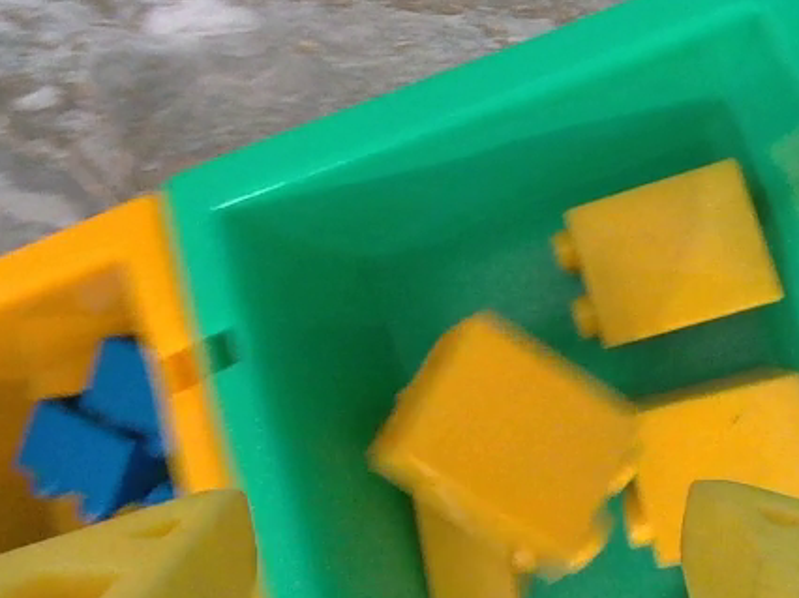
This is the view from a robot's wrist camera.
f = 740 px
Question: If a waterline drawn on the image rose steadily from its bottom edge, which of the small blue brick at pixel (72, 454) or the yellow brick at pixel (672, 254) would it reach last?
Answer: The yellow brick

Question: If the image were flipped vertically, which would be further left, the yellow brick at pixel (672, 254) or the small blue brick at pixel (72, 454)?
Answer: The small blue brick

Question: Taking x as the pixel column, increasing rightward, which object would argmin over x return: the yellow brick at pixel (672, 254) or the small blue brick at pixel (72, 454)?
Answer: The small blue brick

